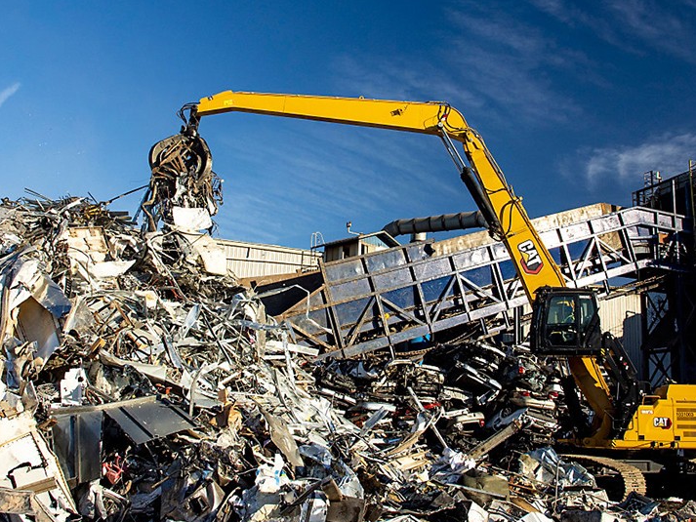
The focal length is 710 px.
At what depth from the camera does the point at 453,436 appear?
1091cm

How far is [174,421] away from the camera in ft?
22.3

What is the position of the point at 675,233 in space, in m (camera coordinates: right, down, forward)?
(8.29, -0.69, 17.66)

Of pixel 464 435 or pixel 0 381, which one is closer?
pixel 0 381

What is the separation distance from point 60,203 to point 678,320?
15.0m

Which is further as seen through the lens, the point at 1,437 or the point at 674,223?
the point at 674,223

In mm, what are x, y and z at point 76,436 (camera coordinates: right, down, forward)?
(-2338, 1516, 6191)

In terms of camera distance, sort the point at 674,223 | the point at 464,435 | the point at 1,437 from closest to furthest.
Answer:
1. the point at 1,437
2. the point at 464,435
3. the point at 674,223

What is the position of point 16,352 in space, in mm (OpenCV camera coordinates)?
(-3152, 873, 6848)

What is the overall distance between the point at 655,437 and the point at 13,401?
309 inches

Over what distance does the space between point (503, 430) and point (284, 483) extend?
16.5 feet

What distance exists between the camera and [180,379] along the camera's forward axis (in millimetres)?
7827

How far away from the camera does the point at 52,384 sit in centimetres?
708

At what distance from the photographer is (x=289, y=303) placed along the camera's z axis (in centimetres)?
1322

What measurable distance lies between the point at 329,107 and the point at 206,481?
6914 millimetres

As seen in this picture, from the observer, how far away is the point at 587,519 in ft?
20.4

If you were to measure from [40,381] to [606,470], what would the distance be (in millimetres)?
6877

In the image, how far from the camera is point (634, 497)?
28.6 ft

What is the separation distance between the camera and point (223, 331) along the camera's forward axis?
966cm

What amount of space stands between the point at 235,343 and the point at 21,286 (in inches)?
120

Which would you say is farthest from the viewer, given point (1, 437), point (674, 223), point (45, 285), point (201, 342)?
point (674, 223)

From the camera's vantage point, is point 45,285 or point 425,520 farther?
point 45,285

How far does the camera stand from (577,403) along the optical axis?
390 inches
